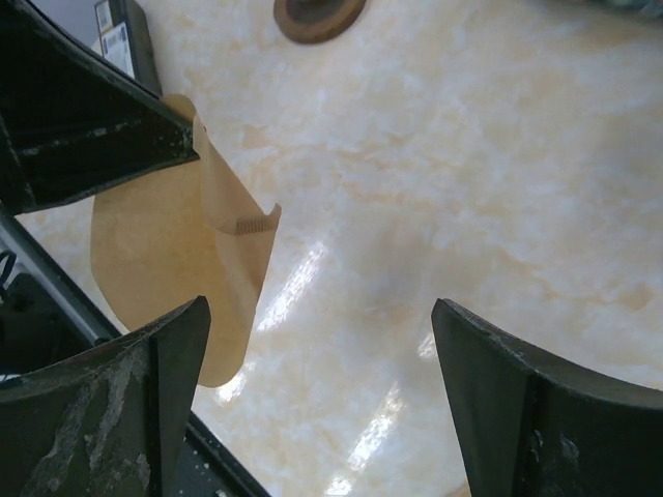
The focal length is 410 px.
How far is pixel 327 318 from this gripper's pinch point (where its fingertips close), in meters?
0.194

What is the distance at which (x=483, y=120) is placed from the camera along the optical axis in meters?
0.334

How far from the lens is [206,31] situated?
18.65 inches

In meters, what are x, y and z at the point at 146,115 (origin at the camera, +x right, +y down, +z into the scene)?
(-0.078, -0.058, 0.170)

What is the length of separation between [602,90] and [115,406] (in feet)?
1.218

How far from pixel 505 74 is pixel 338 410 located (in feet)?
1.011

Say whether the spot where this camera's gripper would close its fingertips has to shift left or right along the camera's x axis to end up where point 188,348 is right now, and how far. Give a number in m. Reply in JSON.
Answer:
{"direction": "left", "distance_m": 0.040}

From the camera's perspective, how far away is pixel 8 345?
379mm

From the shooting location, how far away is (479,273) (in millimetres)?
307

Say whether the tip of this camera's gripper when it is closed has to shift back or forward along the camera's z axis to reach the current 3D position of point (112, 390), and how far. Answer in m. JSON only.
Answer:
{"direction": "back", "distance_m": 0.068}

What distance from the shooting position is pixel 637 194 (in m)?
0.283

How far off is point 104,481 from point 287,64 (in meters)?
0.417

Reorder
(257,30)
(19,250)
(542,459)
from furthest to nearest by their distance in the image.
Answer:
(19,250) → (257,30) → (542,459)

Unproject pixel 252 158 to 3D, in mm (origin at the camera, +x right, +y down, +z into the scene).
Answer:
(-79, -93, 406)

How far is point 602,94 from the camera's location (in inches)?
12.05

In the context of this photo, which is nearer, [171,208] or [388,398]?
[171,208]

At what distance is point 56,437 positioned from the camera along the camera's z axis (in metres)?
0.064

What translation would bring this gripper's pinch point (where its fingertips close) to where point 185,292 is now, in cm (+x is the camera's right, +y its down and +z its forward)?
(-6.0, -0.2, 2.9)

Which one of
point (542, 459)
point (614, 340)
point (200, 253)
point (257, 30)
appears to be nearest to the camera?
point (542, 459)

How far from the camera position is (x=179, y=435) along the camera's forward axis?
120 millimetres

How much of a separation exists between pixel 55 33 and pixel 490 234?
0.931 ft

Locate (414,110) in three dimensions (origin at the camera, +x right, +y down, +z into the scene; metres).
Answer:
(0.074, -0.125, 0.358)

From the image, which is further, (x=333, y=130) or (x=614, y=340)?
(x=333, y=130)

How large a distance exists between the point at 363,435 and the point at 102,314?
0.991ft

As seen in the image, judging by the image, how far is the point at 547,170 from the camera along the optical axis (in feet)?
1.008

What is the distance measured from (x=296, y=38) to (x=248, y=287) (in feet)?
1.091

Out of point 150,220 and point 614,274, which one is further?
point 614,274
